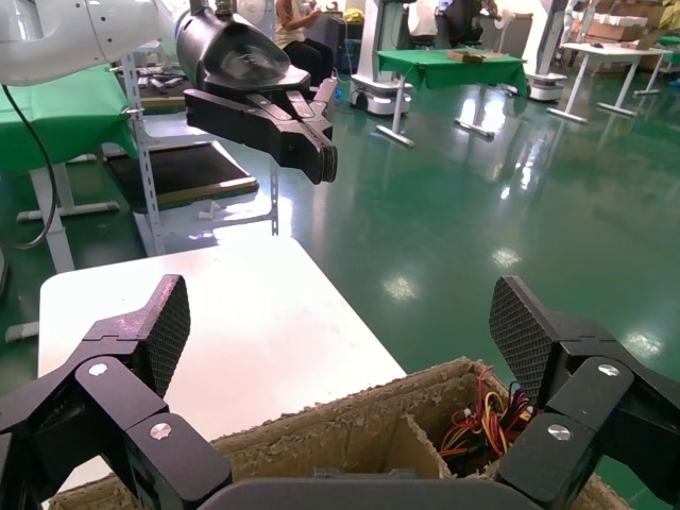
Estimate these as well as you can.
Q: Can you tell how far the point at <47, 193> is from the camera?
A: ~137 centimeters
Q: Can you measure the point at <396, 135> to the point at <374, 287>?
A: ~217 centimeters
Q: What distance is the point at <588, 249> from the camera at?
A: ~264 centimeters
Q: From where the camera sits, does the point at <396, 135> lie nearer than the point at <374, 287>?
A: No
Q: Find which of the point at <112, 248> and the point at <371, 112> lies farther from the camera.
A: The point at <371, 112>
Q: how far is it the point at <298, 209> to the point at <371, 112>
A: ~225 centimeters
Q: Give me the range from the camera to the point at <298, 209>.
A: ~279 centimeters
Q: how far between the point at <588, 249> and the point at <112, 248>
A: ~250 centimeters
